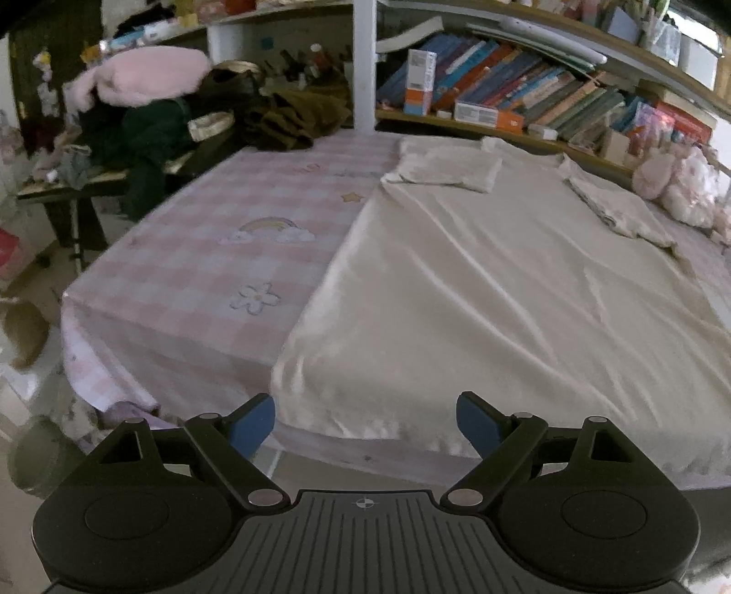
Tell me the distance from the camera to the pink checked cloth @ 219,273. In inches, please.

Approx. 10.9in

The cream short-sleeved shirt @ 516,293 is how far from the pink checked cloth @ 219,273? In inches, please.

Approx. 10.0in

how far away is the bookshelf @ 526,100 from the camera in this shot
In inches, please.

Approx. 22.4in

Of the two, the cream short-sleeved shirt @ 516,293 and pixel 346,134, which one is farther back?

Pixel 346,134

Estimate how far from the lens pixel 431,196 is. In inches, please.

Approx. 15.3in

